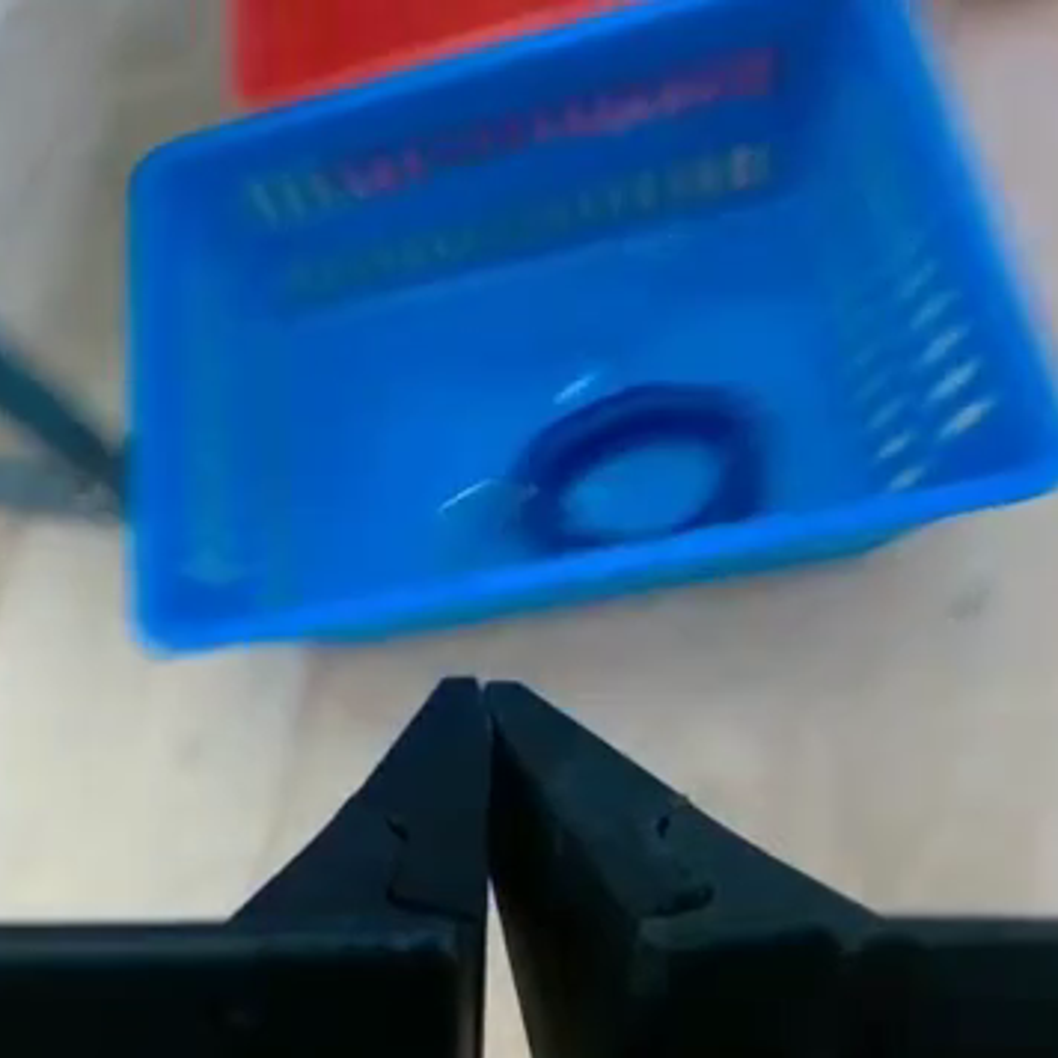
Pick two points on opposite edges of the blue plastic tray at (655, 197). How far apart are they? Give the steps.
Physical size ≈ 15.9 cm
Edge pixels: (130, 389), (993, 235)
Size in the image = √((993 − 130)² + (389 − 235)²) = 877 px
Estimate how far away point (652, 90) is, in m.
0.20
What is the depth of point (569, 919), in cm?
7.2
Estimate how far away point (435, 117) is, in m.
0.20
